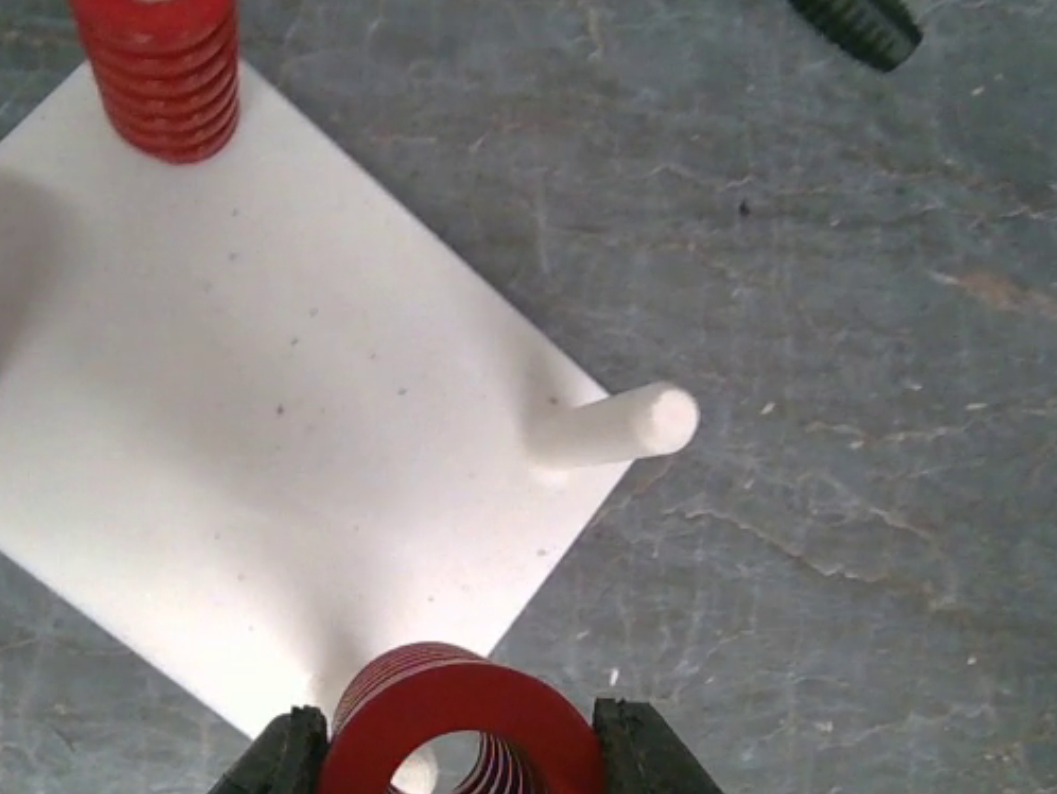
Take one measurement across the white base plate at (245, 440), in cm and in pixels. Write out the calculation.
Physical span ≈ 12.3 cm
Opposite edges: (75, 603), (387, 193)
Span in pixels = sqrt((387 - 75)^2 + (603 - 193)^2) = 515 px
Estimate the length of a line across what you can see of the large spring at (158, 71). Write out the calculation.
Physical span ≈ 2.7 cm
Opposite edges: (94, 71), (236, 71)
Span in pixels = 236 - 94 = 142 px
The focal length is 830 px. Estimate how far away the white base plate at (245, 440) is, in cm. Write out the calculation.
Depth = focal length * physical span / span in pixels = 830 * 12.3 / 515 = 19.8 cm
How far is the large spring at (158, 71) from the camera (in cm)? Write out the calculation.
Depth = focal length * physical span / span in pixels = 830 * 2.7 / 142 = 15.8 cm
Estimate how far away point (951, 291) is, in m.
0.265
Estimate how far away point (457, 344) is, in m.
0.209
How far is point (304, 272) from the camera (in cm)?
20.0
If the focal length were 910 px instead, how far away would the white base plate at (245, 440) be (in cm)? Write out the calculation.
Depth = focal length * physical span / span in pixels = 910 * 12.3 / 515 = 21.7 cm
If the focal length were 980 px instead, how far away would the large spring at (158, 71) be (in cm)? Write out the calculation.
Depth = focal length * physical span / span in pixels = 980 * 2.7 / 142 = 18.6 cm
